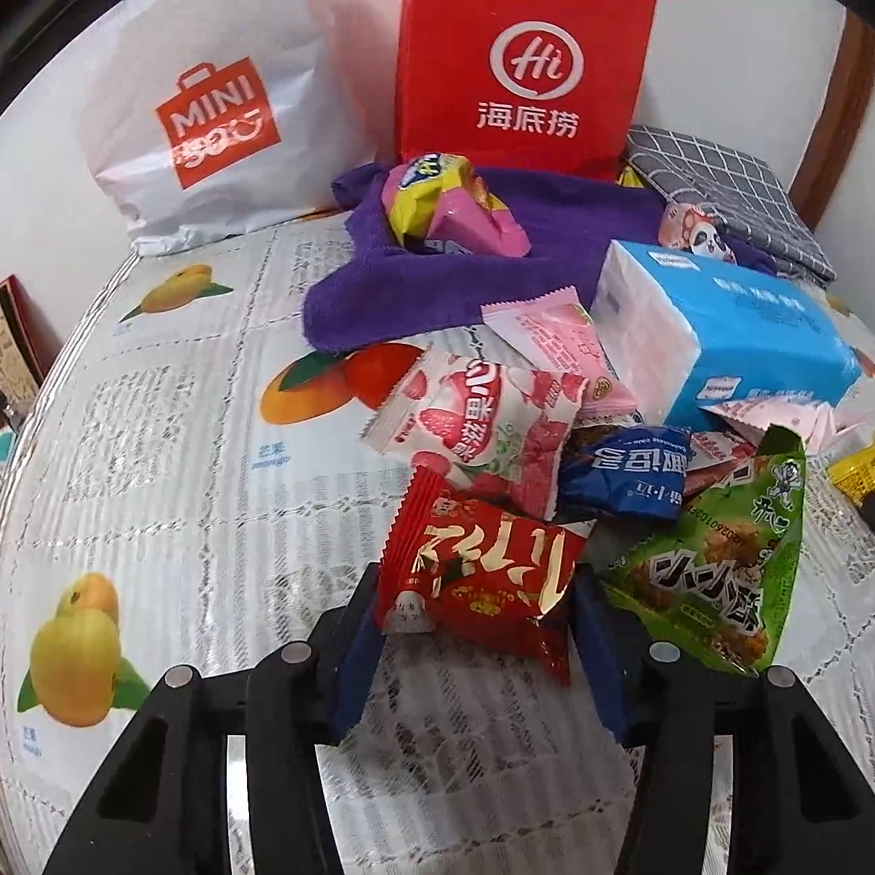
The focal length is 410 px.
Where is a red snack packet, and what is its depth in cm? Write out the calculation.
Location: (472, 569)
Edges: (385, 545), (564, 596)
Size in the image = √((564 - 385)² + (596 - 545)²) = 186 px
Actual size ≈ 5.1 cm
Distance = focal length · actual size / size in the image = 410 · 5.1 / 186 = 11.2 cm
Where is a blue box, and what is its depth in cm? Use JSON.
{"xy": [693, 332], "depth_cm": 13.9}
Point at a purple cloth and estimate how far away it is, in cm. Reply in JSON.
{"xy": [390, 293], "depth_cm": 18.2}
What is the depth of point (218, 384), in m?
0.17
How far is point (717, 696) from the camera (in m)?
0.06
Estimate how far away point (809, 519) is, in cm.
16.1
